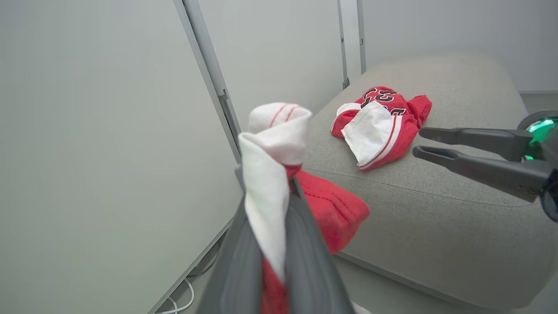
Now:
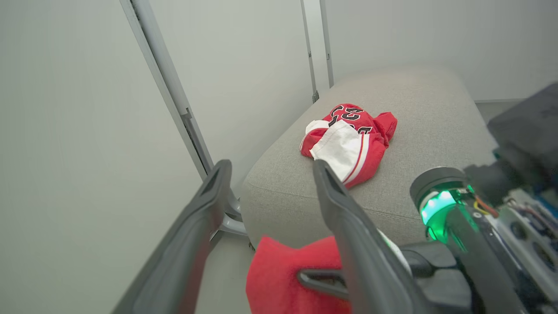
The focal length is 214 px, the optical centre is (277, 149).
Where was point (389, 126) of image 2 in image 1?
[423, 109]
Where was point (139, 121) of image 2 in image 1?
[183, 99]
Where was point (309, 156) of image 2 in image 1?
[339, 136]
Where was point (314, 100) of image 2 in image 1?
[344, 86]
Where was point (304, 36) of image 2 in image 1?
[337, 20]
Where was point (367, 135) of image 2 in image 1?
[400, 116]
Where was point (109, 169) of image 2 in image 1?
[157, 141]
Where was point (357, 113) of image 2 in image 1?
[391, 95]
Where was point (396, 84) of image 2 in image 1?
[433, 70]
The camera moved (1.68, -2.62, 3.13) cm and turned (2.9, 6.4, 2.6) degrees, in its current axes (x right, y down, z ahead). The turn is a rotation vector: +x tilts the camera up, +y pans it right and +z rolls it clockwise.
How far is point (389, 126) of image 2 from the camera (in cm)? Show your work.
Same point in image 1: (423, 109)
Lens distortion: small
Corrected for the turn = (423, 109) rotated by (-2.9, -6.4, -2.6) degrees = (388, 117)
Shift in y = 117 - 126 = -9 px, too small to triangulate
Estimated depth: about 45.3 cm
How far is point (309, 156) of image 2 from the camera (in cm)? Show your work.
Same point in image 1: (339, 136)
Lens distortion: small
Corrected for the turn = (339, 136) rotated by (-2.9, -6.4, -2.6) degrees = (313, 145)
Shift in y = 145 - 156 = -11 px
Pixels from centre = 145 - 149 = -4 px
Depth = (focal length * move down - pixels from centre * move ahead) / shift = (214 * (-2.62) - (-4) * 3.13) / (-11) = (-560.68 - (-12.52)) / (-11) = -548.16 / (-11) = 49.8 cm
